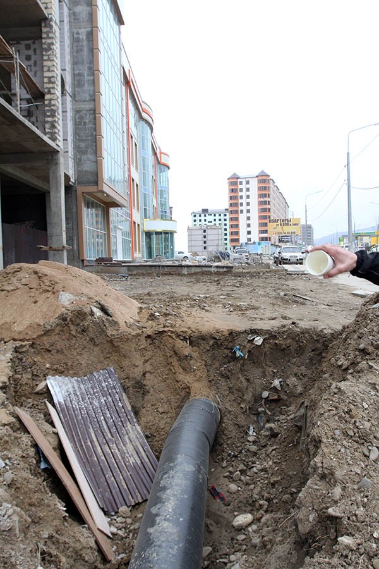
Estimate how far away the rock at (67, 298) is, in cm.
564.8
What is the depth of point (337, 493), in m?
2.230
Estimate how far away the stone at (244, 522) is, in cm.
356.6
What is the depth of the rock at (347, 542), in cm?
192.1
